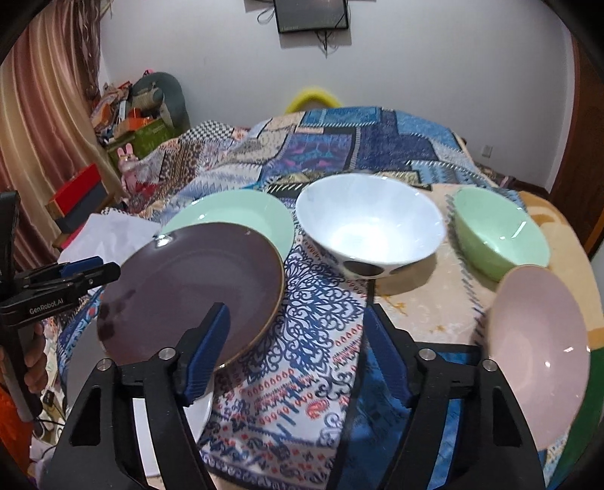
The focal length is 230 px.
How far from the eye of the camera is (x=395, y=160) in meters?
0.448

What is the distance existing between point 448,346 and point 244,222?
26.9 centimetres

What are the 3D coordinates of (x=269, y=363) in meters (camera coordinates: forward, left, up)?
(0.162, 0.020, -0.085)

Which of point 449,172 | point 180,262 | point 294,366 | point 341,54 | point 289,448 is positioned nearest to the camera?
point 289,448

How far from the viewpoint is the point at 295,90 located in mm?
1186

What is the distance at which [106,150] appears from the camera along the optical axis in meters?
1.091

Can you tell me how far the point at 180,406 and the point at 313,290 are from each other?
0.153 meters

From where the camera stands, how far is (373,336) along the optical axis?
0.097 metres

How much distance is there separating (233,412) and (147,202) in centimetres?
81.2

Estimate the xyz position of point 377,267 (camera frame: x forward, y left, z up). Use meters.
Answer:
(0.168, -0.062, -0.012)

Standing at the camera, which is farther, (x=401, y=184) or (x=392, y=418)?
(x=401, y=184)

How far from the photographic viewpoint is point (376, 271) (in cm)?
17.7

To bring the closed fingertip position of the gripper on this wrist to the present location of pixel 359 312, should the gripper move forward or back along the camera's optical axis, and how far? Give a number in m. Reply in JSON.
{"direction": "forward", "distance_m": 0.047}

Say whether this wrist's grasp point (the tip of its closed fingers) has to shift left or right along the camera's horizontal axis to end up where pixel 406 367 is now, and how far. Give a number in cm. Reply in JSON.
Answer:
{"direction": "right", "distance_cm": 3.7}

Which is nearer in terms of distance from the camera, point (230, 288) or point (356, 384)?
point (356, 384)

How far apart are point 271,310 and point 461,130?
5.581 feet

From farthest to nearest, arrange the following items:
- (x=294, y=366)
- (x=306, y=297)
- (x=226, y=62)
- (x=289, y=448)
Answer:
1. (x=226, y=62)
2. (x=306, y=297)
3. (x=294, y=366)
4. (x=289, y=448)

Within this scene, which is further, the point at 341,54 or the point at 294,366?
the point at 341,54

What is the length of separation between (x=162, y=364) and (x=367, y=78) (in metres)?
1.520

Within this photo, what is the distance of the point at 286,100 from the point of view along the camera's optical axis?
1.245m

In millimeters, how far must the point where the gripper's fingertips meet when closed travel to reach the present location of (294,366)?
56

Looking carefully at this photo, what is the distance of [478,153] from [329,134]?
4.569 feet

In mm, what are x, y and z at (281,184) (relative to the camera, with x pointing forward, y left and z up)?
(344, 21, 100)

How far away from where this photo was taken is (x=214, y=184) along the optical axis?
518 mm

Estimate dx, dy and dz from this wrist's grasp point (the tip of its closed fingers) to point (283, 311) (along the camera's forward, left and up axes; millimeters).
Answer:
(60, 11, -14)

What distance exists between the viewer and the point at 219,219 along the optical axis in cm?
31.0

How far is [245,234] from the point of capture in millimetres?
237
